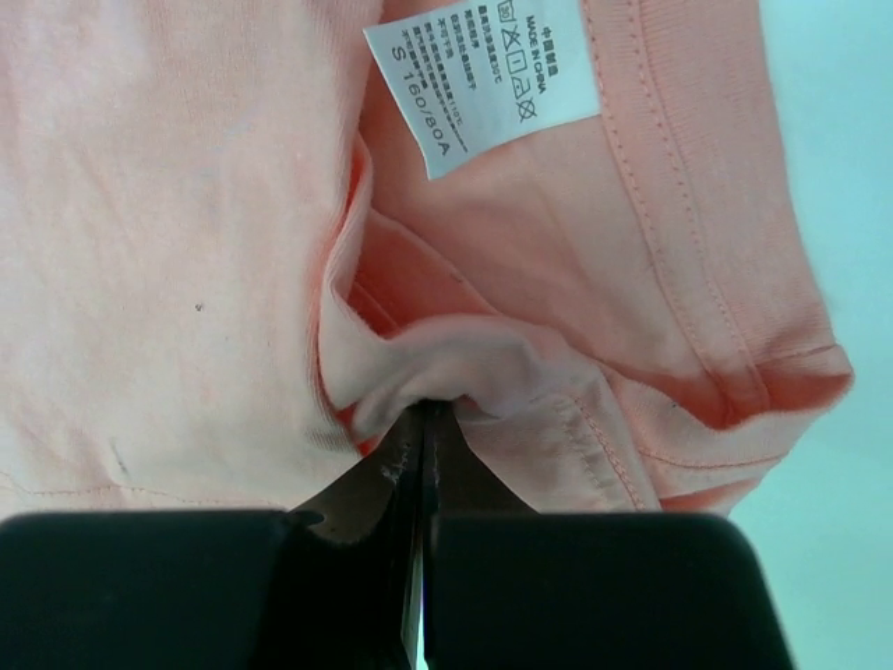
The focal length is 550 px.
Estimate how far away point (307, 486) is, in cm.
15.6
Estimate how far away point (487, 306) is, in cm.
13.0
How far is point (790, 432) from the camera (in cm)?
13.1
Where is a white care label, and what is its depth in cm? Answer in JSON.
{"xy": [480, 78], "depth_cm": 10.8}
